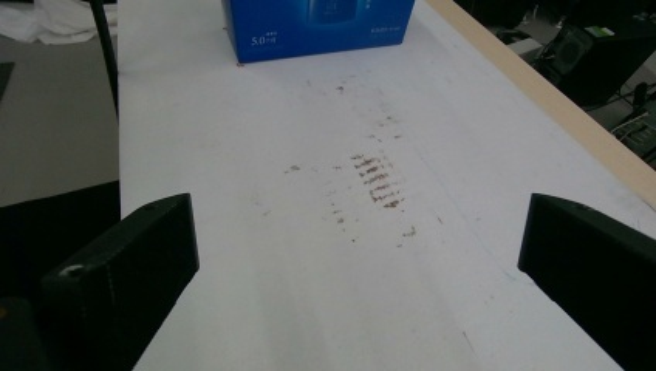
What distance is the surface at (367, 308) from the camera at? 26.5 cm or so.
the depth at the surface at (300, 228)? That's 30.4 cm.
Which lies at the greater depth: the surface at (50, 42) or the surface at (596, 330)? The surface at (50, 42) is farther.
